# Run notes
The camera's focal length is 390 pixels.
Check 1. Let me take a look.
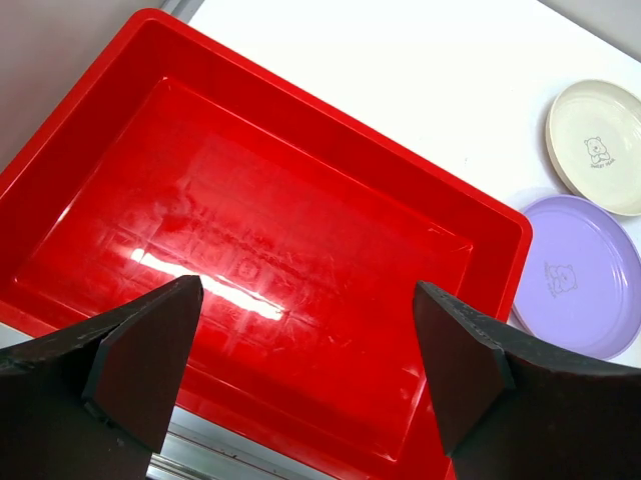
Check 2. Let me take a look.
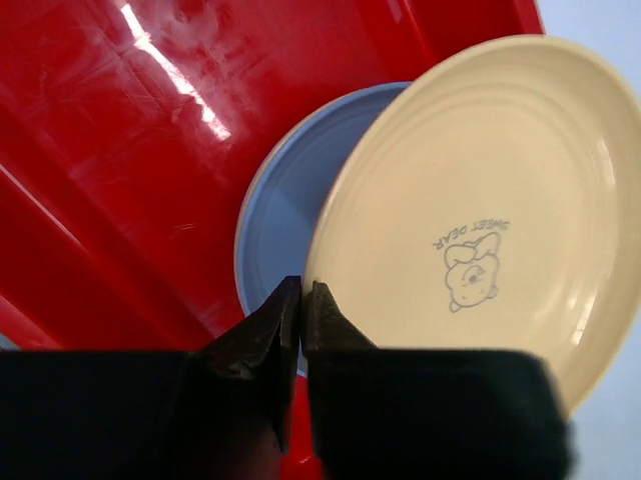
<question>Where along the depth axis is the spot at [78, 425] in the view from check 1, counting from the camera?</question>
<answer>~7.7 centimetres</answer>
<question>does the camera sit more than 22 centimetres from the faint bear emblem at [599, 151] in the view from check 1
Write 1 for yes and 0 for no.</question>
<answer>1</answer>
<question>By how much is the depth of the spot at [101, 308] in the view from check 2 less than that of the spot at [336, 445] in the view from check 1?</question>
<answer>14.7 centimetres</answer>
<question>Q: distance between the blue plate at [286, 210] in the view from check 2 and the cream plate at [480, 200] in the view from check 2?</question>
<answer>~11.0 centimetres</answer>
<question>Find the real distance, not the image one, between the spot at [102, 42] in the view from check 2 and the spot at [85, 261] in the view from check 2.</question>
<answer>~11.9 centimetres</answer>
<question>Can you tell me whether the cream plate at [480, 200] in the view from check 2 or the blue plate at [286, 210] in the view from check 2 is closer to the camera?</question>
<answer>the cream plate</answer>
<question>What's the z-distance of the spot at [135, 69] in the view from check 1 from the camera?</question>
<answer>~37.5 centimetres</answer>
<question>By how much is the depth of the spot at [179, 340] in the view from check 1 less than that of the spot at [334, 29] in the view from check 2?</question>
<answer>10.9 centimetres</answer>
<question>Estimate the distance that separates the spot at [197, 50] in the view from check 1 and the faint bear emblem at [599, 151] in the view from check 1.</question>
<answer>~52.5 centimetres</answer>
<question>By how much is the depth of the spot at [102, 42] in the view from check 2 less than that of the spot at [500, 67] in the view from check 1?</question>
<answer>32.7 centimetres</answer>
